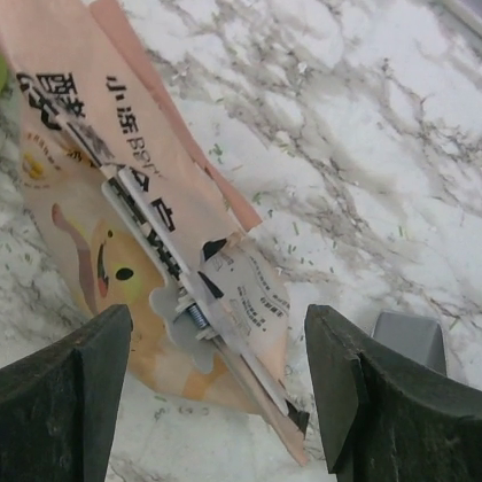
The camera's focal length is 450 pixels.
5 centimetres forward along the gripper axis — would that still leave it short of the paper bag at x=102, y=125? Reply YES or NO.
YES

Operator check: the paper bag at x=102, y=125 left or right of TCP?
Left

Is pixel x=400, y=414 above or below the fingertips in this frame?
Below

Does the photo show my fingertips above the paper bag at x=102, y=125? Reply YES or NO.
NO

